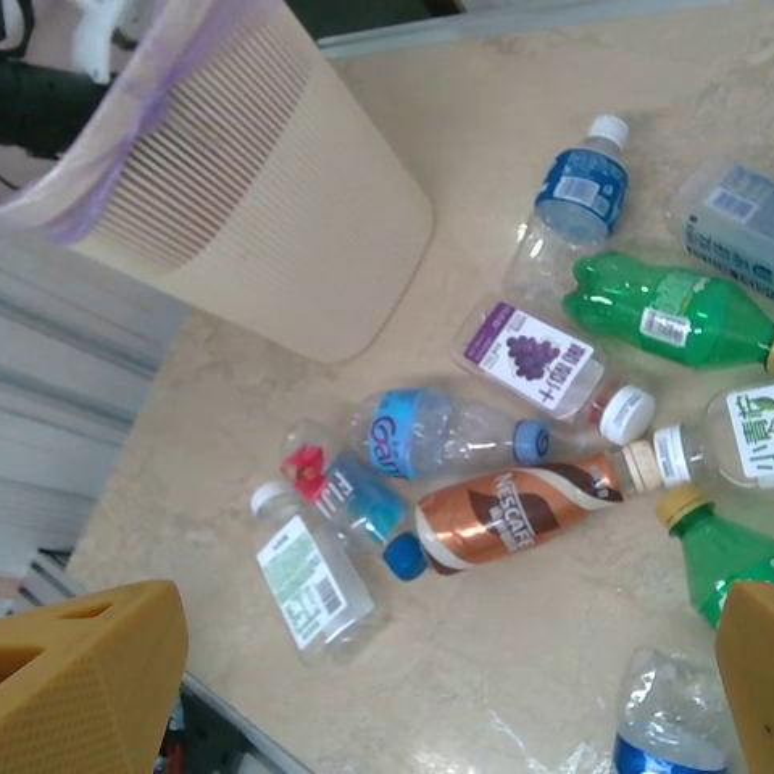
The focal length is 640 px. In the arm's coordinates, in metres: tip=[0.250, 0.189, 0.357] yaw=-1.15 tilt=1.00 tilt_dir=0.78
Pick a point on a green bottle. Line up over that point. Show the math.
Green bottle: pixel (674, 305)
Spot straight below the gripper: (736, 666)
Gap right in the image ~ 0.007 m (measured in the arm's xy plane; from this camera angle, the point appears left of the landing spot)
Gap up in the image ~ 0.206 m
Image right, in the arm's axes = (cos(yaw), sin(yaw)) = (cos(-1.15), sin(-1.15)) = (0.408, -0.913)
Image up, in the arm's axes = (-sin(yaw), cos(yaw)) = (0.913, 0.408)
Move = gap right * image right + gap up * image up = 0.007 * (0.408, -0.913) + 0.206 * (0.913, 0.408) = (0.191, 0.078) m
New position = tip + move = (0.250, 0.189) + (0.191, 0.078) = (0.441, 0.267) m
Distance to move = sqrt(0.191**2 + 0.078**2) = 0.206 m
Lined up already (within 0.02 m)? 0.206 >= 0.02, so no
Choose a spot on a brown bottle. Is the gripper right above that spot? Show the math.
Brown bottle: pixel (507, 513)
Spot straight below the gripper: (736, 666)
Gap right in the image ~ -0.116 m
Gap up in the image ~ 0.090 m
Image right, in the arm's axes = (cos(yaw), sin(yaw)) = (cos(-1.15), sin(-1.15)) = (0.408, -0.913)
Image up, in the arm's axes = (-sin(yaw), cos(yaw)) = (0.913, 0.408)
Move = gap right * image right + gap up * image up = -0.116 * (0.408, -0.913) + 0.090 * (0.913, 0.408) = (0.035, 0.143) m
New position = tip + move = (0.250, 0.189) + (0.035, 0.143) = (0.285, 0.332) m
Distance to move = sqrt(0.035**2 + 0.143**2) = 0.147 m
Lined up (within 0.02 m)? 0.147 >= 0.02, so no
